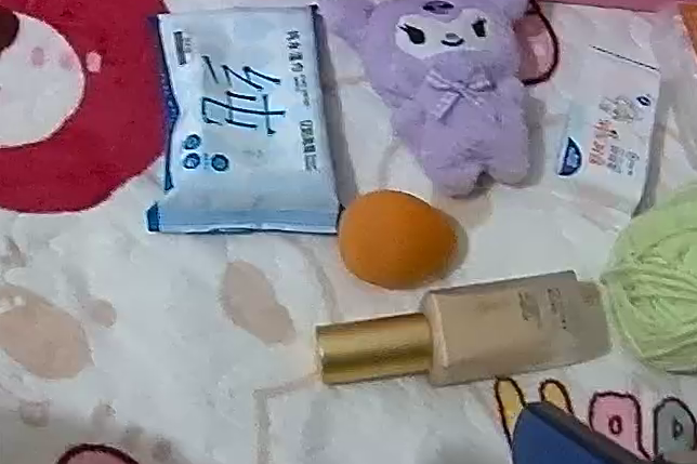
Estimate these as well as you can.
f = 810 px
Imagine looking back at the camera from the far side of the scene. Would the small white packet near 607,144 be on your left or right compared to the blue tissue pack?

Left.

Were the blue tissue pack swapped with the orange sponge, would the blue tissue pack move toward the right side of the frame?

Yes.

If the items were numbered upward starting from the bottom of the picture, which of the small white packet near 607,144 or the purple plush gets the larger number?

The purple plush.

Suppose a toss meant for the orange sponge hit the small white packet near 607,144 instead. Did it go wide to the left or right of the target, as seen by the camera?

Right.

